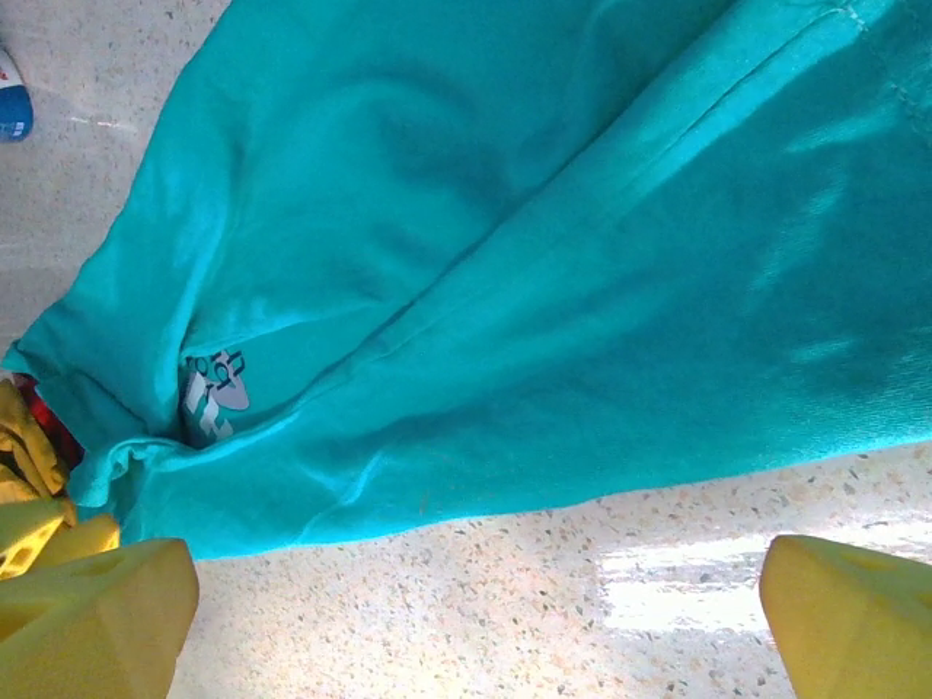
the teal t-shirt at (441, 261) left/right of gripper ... left
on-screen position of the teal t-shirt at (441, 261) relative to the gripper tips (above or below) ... above
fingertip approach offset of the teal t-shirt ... 10.9 centimeters
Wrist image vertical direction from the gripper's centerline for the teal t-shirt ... up
